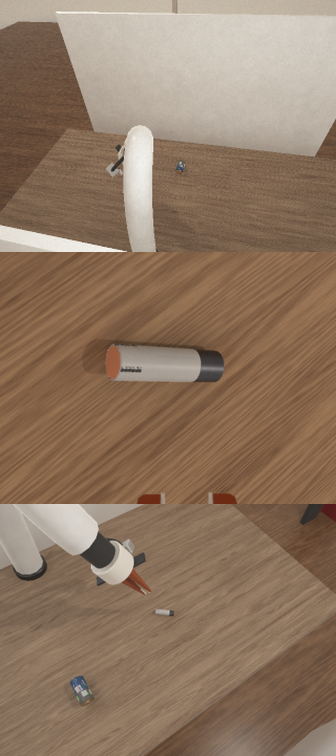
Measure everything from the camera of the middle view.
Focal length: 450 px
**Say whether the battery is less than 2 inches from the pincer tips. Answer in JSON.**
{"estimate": false}

